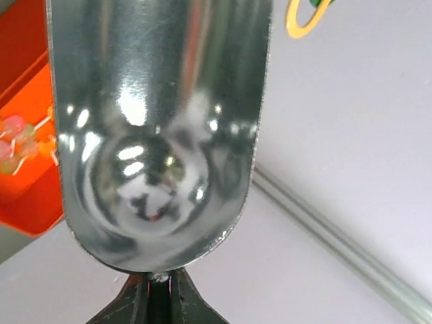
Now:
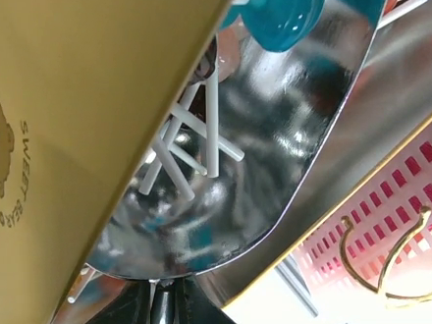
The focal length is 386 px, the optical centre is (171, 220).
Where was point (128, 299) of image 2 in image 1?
on the gripper
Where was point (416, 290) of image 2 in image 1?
out of view
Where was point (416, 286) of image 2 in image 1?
out of view
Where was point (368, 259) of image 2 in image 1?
out of view
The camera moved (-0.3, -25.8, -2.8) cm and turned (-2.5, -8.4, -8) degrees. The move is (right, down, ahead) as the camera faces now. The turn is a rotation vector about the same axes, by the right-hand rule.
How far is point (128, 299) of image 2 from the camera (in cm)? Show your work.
Match in image 1: it moves with the camera, so can't triangulate
Depth ≈ 10.3 cm
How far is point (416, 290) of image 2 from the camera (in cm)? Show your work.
Match in image 1: out of view, so can't triangulate
Depth ≈ 17.8 cm
